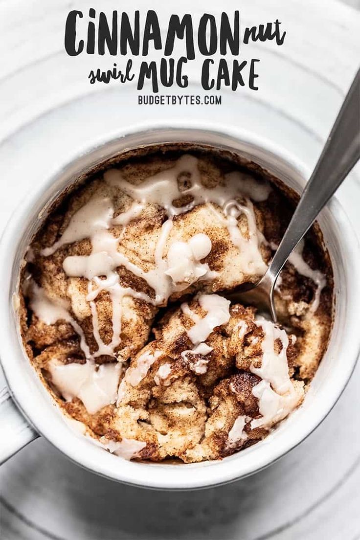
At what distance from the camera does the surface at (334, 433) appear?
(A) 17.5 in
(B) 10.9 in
(B) 10.9 in
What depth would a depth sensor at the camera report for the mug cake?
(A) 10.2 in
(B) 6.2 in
(A) 10.2 in
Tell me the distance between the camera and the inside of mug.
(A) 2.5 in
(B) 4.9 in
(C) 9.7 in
(C) 9.7 in
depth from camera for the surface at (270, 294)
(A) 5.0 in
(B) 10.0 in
(B) 10.0 in
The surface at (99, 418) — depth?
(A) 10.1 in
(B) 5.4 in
(A) 10.1 in
